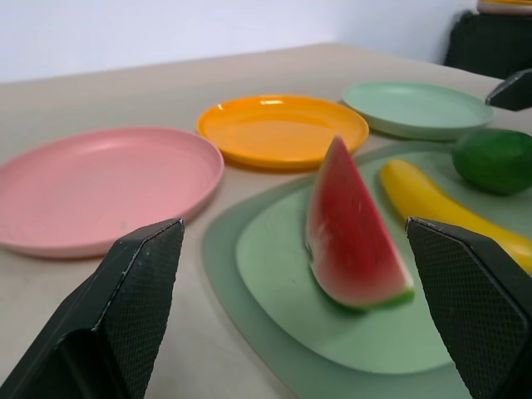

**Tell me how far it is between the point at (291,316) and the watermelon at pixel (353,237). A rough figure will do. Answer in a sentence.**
They're about 58 mm apart.

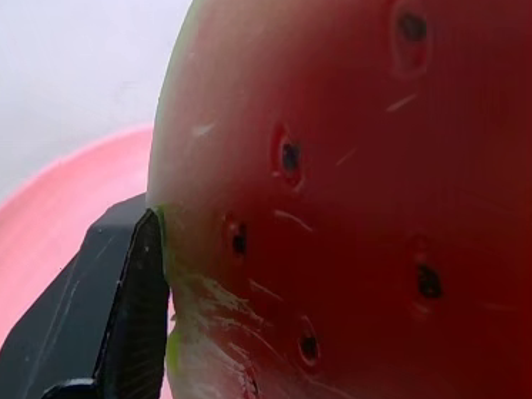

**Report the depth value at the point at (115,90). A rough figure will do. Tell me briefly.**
Estimated at 288 mm.

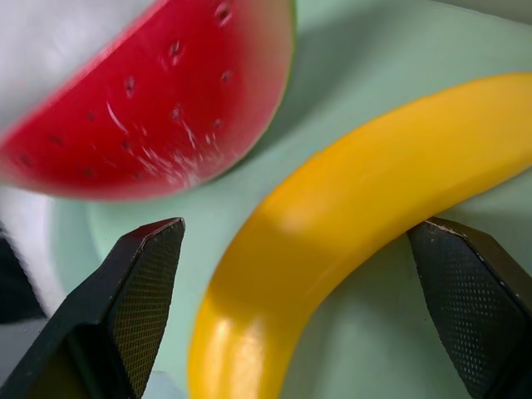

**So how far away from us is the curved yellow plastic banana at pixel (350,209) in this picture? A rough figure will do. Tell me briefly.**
Approximately 89 mm.

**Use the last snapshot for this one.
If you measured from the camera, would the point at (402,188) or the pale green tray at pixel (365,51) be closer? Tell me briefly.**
The point at (402,188), by the look of it.

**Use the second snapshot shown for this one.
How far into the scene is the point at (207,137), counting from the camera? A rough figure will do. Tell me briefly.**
About 80 mm.

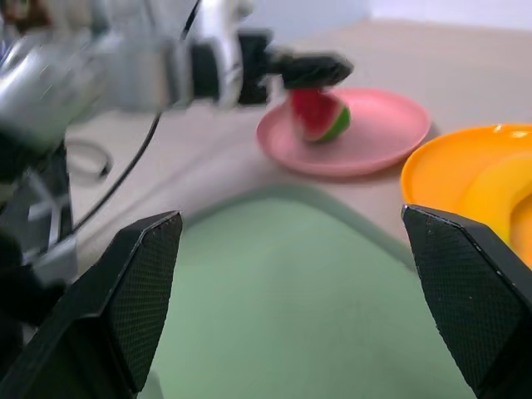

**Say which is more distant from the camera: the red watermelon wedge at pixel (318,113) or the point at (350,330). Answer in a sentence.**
My answer is the red watermelon wedge at pixel (318,113).

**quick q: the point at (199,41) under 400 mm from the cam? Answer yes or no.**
Yes

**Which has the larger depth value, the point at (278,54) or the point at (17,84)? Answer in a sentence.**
The point at (278,54) is farther.

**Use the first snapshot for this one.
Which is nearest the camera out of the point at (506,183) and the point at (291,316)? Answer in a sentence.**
The point at (291,316) is nearer the lens.

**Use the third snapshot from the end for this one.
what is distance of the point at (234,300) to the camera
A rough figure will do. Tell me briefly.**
Approximately 81 mm.

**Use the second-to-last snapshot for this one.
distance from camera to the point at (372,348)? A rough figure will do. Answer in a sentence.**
I'd estimate 97 mm.

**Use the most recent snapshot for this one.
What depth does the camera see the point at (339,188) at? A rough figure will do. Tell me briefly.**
316 mm or so.

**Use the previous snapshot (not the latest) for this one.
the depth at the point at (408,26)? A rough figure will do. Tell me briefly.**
Maybe 121 mm.

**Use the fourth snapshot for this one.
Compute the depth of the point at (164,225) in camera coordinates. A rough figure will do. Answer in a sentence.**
The point at (164,225) sits about 86 mm away.

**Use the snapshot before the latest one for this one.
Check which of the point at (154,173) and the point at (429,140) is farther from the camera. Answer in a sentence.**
The point at (154,173) is further.

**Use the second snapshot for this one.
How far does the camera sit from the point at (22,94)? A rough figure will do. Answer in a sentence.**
I'd estimate 282 mm.

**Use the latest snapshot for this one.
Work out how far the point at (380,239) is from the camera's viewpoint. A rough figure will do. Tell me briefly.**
Roughly 258 mm.

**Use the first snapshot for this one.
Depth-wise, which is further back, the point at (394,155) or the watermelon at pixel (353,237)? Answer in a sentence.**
That's the point at (394,155).

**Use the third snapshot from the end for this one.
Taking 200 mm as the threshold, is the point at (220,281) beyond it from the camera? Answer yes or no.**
No

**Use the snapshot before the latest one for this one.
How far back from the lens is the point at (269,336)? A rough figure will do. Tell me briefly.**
Somewhere near 91 mm.

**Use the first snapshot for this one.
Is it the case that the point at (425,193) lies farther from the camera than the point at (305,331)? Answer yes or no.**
Yes

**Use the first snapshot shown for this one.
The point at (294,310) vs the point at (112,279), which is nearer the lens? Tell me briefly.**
Going with the point at (112,279).

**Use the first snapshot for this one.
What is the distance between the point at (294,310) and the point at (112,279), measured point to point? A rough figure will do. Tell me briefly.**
139 mm or so.

